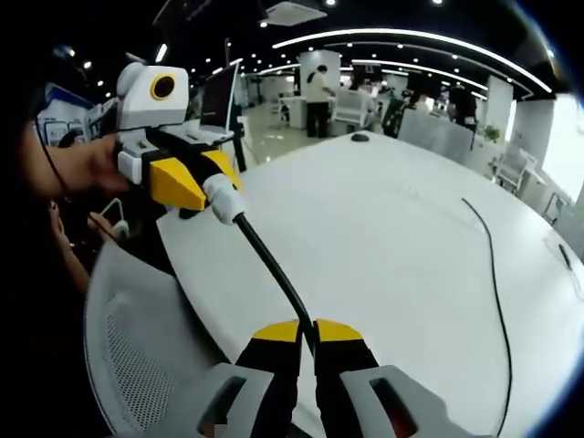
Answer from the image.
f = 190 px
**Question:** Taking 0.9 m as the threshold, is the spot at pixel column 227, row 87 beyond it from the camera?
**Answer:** no

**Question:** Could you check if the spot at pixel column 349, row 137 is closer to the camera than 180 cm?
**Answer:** yes

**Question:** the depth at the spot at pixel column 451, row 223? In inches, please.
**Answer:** It's roughly 15.7 in from the lens.

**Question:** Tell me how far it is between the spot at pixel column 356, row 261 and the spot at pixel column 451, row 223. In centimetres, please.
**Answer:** Looks like 31.3 cm.

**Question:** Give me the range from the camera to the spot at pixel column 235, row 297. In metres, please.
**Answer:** Approximately 0.289 m.

